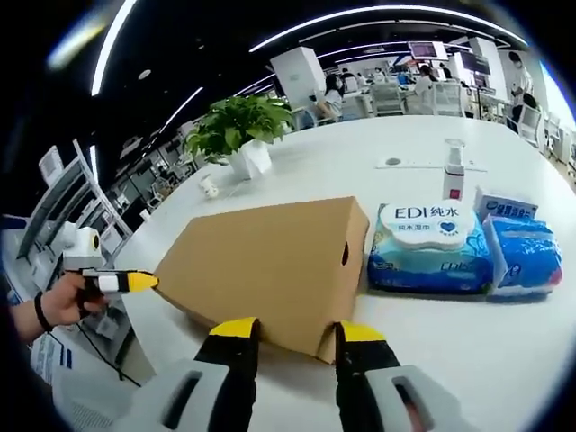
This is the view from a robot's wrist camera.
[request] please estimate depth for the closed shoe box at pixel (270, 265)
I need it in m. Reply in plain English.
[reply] Along the camera's viewing axis, the closed shoe box at pixel (270, 265) is 0.147 metres out.
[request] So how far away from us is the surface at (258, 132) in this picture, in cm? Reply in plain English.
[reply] The range from the camera to the surface at (258, 132) is 49.8 centimetres.
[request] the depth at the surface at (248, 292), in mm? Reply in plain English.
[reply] The camera sees the surface at (248, 292) at a depth of 137 millimetres.
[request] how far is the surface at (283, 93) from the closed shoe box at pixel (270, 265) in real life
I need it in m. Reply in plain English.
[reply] A string stretched from the closed shoe box at pixel (270, 265) to the surface at (283, 93) would measure 5.907 metres.
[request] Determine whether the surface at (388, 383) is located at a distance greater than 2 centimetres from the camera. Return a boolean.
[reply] true
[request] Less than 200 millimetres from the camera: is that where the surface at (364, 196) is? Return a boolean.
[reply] false
